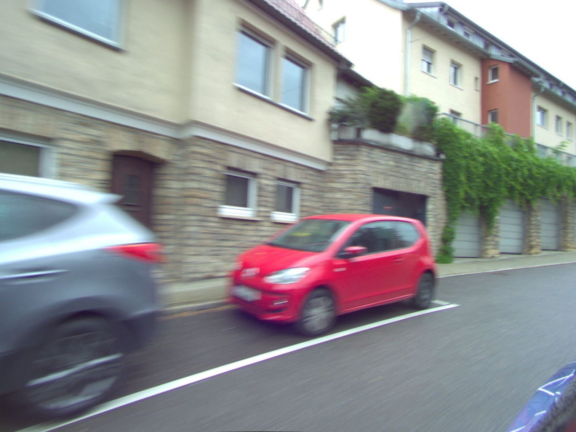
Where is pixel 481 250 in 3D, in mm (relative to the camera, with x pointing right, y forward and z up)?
(6797, 13127, -1143)

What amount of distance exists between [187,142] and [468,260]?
9.19m

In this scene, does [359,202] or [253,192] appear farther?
[359,202]

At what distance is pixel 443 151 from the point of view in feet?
37.6

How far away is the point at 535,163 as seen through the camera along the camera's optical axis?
13.8 metres

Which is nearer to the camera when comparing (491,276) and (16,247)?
(16,247)

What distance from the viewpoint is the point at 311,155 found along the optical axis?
9.25 m

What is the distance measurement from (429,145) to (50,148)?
9.96 m

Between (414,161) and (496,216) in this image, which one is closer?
(414,161)

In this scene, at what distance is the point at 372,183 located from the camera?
991cm

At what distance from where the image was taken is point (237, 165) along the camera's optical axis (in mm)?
7530

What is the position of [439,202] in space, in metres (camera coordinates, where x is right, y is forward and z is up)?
(4.69, 11.48, 0.40)

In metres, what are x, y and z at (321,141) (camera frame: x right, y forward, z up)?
(0.86, 9.42, 1.88)

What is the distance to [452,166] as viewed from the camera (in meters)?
11.4

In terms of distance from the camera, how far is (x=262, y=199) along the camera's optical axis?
812cm

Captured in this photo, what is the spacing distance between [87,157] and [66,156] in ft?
1.04

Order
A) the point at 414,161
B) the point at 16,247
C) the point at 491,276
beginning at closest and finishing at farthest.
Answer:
the point at 16,247, the point at 491,276, the point at 414,161

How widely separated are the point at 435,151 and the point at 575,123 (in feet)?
91.1

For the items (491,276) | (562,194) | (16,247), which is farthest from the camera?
(562,194)

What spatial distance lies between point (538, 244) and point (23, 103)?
1672cm

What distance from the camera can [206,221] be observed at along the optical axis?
696 cm

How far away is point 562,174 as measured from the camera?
1497cm

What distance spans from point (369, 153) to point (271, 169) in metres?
3.12
